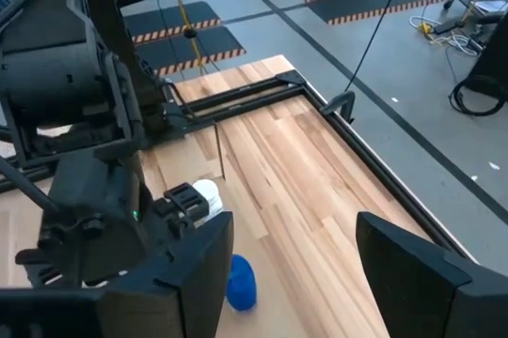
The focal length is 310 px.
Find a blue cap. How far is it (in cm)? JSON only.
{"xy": [241, 287], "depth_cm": 35.0}
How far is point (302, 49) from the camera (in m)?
2.43
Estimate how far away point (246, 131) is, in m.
0.70
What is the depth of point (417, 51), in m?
2.42
